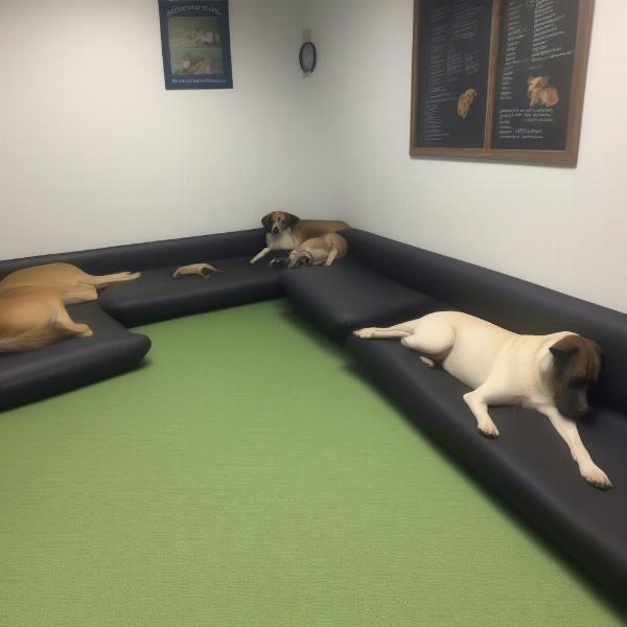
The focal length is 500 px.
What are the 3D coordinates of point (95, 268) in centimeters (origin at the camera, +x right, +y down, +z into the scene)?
(-180, -38, 415)

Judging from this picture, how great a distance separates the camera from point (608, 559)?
1.45 meters

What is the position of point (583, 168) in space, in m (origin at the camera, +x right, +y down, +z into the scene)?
(1.28, -0.68, 2.38)

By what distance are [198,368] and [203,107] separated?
249cm

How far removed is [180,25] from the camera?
4152 mm

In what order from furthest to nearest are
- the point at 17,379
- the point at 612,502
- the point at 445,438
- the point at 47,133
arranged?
the point at 47,133 > the point at 17,379 > the point at 445,438 > the point at 612,502

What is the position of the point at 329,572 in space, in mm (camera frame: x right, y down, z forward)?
(55, 883, 1715)

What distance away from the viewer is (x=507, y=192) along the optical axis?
9.32 ft

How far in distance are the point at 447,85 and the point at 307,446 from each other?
238cm

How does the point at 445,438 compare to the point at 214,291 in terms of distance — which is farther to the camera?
the point at 214,291

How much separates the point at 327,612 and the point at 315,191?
13.2ft

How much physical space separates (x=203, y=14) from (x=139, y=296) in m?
2.46

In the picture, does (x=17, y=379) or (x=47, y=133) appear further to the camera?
(x=47, y=133)

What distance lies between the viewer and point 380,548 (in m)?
1.80

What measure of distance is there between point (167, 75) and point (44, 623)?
398 centimetres

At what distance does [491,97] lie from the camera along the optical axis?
282 centimetres

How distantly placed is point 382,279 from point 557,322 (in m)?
1.53

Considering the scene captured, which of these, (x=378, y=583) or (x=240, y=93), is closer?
(x=378, y=583)

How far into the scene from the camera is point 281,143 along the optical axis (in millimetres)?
4793

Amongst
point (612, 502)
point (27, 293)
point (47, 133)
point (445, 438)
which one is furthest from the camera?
point (47, 133)

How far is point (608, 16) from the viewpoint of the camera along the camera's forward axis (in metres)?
2.16

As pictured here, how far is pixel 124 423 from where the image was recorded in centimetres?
259

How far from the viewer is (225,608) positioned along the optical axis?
160 centimetres
